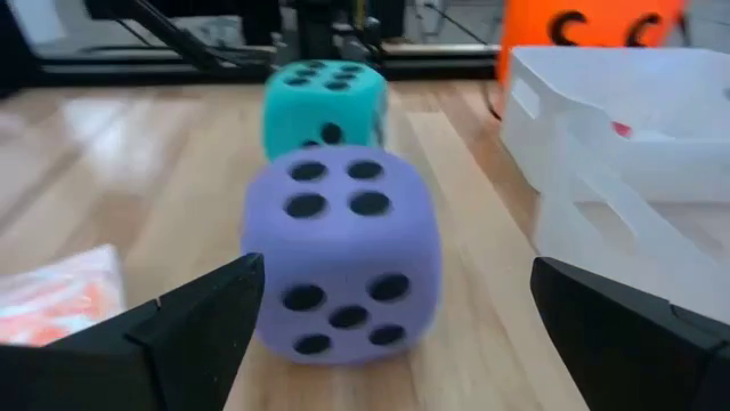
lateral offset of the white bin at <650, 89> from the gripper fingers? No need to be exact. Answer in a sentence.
The left/right gap between the gripper fingers and the white bin at <650, 89> measures 0.26 m right.
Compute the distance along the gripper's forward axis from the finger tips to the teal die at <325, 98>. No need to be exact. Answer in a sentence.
The forward offset of the teal die at <325, 98> from the gripper's fingertips along the gripper's pointing direction is 0.15 m.
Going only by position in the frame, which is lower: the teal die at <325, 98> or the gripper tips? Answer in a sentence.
In the frame, the gripper tips appear lower than the teal die at <325, 98>.
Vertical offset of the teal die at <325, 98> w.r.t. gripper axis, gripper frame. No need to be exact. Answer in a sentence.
The up/down move of the end effector in its own frame that lines it up with the teal die at <325, 98> is 0.04 m up.
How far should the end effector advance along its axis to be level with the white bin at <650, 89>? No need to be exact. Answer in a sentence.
To be level with the white bin at <650, 89>, the gripper must still advance 0.28 m.
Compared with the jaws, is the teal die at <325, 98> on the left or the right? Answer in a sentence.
Relative to the gripper, the teal die at <325, 98> is on the left.
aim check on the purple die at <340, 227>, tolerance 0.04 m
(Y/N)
Y
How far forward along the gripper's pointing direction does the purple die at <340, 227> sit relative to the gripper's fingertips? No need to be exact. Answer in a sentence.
Only counting the approach direction, the purple die at <340, 227> is forward of the fingertip plane by 0.03 m.
